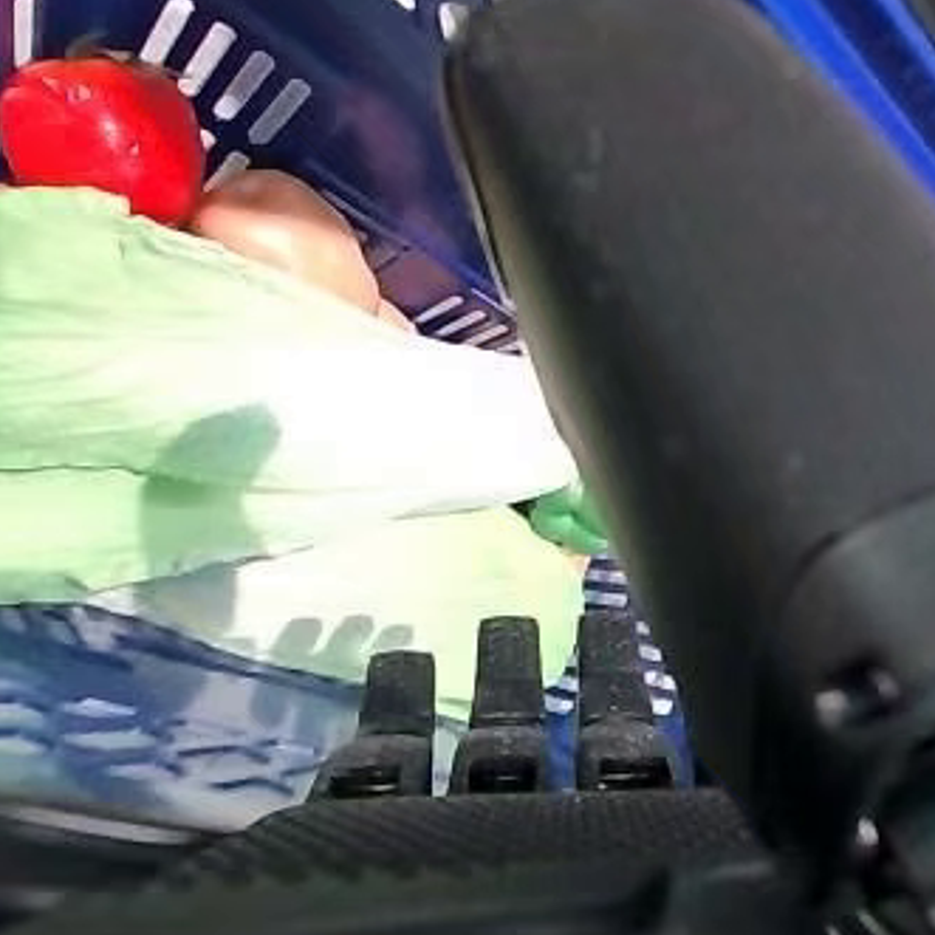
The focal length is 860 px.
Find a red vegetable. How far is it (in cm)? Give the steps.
Location: (103, 122)
Endpoints: (90, 184), (124, 59)
Apparent size = √((124 - 90)² + (184 - 59)²) = 130 px
Physical size ≈ 4.4 cm
Depth = focal length · physical size / apparent size = 860 · 4.4 / 130 = 29.1 cm
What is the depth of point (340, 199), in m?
0.374
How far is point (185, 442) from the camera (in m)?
0.311
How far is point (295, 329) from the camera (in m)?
0.332
